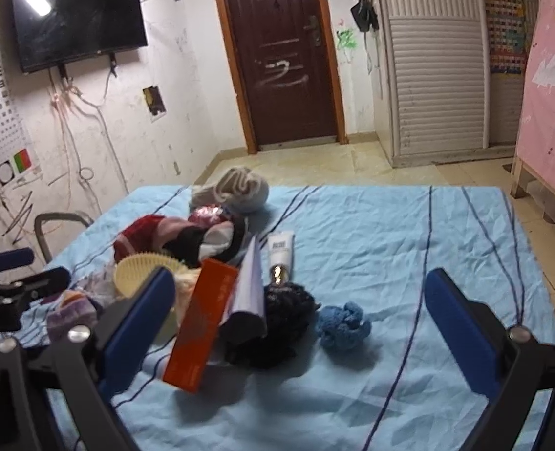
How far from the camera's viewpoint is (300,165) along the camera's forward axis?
7.636 feet

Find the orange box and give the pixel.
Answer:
(200, 323)

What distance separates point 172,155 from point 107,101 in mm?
702

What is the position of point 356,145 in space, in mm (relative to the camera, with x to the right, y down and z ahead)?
(674, -676, 2453)

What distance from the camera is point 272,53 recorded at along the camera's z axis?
2236mm

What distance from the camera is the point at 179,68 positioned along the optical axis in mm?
2016

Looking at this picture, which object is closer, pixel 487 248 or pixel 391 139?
pixel 487 248

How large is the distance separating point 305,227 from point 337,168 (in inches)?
76.11

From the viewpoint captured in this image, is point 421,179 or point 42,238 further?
point 421,179

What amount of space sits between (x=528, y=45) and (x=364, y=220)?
2329 mm

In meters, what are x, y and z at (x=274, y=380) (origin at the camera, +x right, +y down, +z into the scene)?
(-0.004, 0.105, 0.184)

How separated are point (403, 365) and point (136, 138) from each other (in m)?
1.745

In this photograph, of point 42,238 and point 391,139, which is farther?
point 391,139

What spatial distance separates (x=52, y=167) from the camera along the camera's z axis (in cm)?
96.1

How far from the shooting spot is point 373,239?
0.286 metres

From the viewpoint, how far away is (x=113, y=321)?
78 millimetres

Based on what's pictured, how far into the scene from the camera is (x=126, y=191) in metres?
1.462

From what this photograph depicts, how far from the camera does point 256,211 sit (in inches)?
14.71

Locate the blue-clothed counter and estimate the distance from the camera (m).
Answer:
(415, 272), 0.240 m
